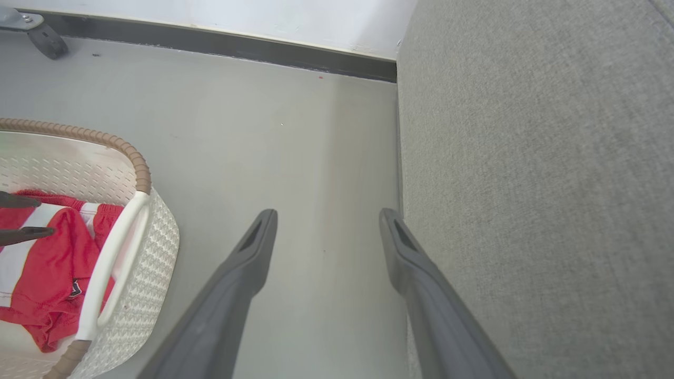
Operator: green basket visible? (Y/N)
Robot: N
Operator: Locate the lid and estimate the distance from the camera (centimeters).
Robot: I can't find the lid in this picture.
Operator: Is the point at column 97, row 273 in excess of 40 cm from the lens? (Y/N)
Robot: N
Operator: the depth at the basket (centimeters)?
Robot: 23.5 cm
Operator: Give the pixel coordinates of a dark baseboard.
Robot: column 263, row 50
